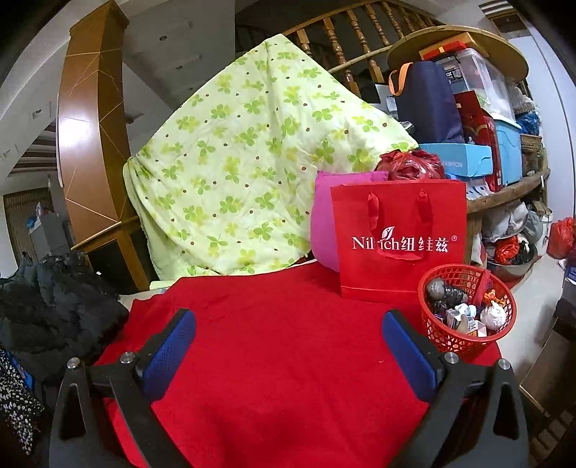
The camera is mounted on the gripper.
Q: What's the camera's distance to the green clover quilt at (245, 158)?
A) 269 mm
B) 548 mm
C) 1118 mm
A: C)
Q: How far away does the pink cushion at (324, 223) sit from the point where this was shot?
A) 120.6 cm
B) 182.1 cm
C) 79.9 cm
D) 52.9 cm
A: C)
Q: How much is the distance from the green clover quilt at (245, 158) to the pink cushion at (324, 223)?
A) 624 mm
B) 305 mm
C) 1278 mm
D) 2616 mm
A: A)
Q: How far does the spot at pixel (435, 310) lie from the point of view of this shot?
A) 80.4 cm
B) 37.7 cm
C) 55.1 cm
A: B)
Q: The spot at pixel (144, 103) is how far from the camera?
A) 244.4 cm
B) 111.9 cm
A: A)
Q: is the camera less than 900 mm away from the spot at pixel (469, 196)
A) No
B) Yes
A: B)
